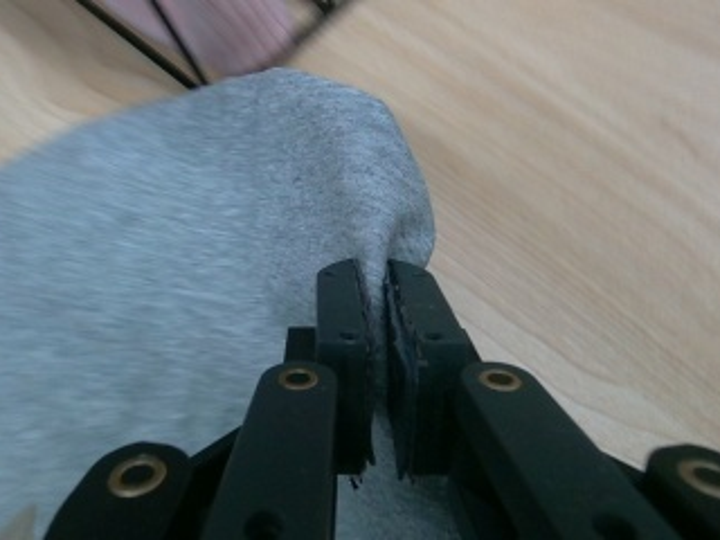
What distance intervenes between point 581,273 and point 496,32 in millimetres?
101

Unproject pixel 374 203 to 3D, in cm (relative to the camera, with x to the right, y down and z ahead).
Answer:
(0.4, -1.8, 13.2)

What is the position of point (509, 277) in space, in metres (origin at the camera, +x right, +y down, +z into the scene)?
(0.048, 0.003, 0.161)

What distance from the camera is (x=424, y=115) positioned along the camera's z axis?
0.594ft

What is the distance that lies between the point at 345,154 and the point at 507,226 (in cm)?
6.0

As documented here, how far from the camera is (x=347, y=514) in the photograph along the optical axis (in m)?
0.11

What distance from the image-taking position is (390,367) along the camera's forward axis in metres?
0.09

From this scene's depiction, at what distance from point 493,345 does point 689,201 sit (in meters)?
0.09

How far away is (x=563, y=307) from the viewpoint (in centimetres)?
15.8

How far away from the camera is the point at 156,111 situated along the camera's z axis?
0.566ft

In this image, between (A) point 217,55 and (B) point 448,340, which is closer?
(B) point 448,340

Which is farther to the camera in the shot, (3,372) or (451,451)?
(3,372)

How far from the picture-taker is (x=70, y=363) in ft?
0.48

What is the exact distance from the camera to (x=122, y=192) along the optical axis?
0.533ft

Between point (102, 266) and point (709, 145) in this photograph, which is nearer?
point (102, 266)

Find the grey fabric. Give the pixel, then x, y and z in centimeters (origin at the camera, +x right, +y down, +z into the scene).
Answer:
(194, 257), at (-5.4, -0.4, 15.7)

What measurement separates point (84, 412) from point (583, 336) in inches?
6.05

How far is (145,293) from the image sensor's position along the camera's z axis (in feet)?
0.50
